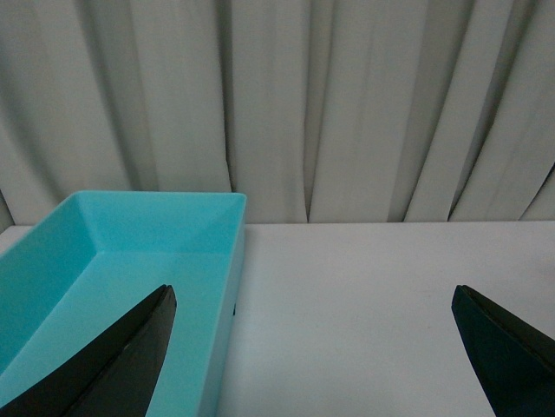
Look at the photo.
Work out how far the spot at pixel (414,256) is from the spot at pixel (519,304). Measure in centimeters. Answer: 14 centimetres
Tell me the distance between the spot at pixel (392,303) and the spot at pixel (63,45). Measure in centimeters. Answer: 51 centimetres
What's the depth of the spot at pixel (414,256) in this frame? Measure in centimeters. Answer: 51 centimetres
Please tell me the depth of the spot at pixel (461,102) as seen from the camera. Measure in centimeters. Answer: 46 centimetres
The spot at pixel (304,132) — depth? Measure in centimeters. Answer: 50 centimetres
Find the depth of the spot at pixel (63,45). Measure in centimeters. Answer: 41 centimetres
